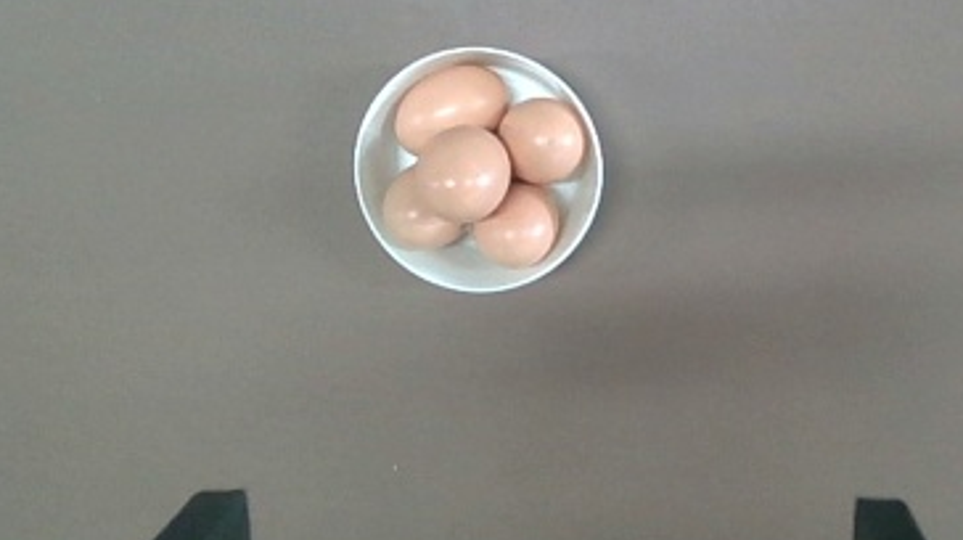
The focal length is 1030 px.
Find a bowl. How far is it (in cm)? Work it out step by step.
Position in the image: (456, 266)
Edge pixels: (355, 170), (601, 170)
Size in the image = 601 - 355 = 246 px
Physical size ~ 12.0 cm
Depth = focal length * physical size / size in the image = 1030 * 12.0 / 246 = 50.2 cm
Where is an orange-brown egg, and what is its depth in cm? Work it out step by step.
Position in the image: (461, 173)
Edge pixels: (461, 128), (461, 221)
Size in the image = 221 - 128 = 93 px
Physical size ~ 4.3 cm
Depth = focal length * physical size / size in the image = 1030 * 4.3 / 93 = 47.6 cm
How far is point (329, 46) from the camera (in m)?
0.527
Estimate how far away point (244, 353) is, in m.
0.551
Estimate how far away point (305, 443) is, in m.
0.557
